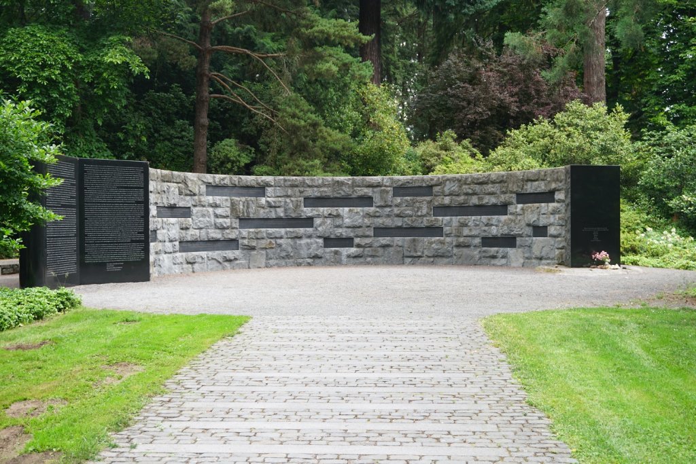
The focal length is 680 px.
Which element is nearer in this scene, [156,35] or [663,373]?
[663,373]

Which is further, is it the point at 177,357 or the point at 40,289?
the point at 40,289

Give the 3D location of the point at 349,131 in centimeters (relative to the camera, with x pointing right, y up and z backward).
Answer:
(6, 351, -2361)

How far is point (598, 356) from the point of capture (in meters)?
6.18

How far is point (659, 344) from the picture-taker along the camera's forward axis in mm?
6543

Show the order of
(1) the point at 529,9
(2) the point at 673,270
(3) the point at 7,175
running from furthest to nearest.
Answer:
(1) the point at 529,9, (2) the point at 673,270, (3) the point at 7,175

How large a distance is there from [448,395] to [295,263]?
38.1ft

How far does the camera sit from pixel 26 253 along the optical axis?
10.6 meters

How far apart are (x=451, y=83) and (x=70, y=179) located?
1723cm

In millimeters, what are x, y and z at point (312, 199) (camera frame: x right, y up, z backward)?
(-872, 813, -16844)

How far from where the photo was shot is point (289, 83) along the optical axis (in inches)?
918

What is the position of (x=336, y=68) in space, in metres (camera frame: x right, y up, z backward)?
(-0.39, 5.31, -21.91)

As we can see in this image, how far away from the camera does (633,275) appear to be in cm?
1305

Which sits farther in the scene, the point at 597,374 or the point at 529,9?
the point at 529,9

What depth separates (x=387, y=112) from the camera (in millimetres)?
24047

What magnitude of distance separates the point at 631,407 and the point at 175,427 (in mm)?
3178

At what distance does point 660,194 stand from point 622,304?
33.4 ft

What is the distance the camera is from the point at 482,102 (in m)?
24.1

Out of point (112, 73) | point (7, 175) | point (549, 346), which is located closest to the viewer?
point (549, 346)

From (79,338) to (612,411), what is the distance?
201 inches

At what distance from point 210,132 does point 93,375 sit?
21.9 metres

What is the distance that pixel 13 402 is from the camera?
4992 mm

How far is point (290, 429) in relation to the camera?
4.52 m
